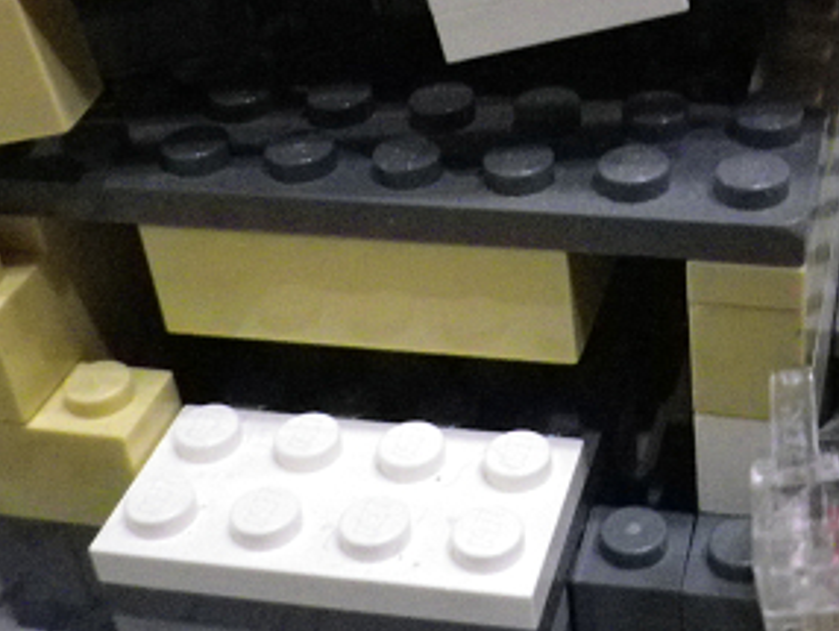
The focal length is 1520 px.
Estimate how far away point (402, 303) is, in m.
0.110
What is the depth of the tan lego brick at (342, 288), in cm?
11.5
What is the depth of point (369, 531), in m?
0.107
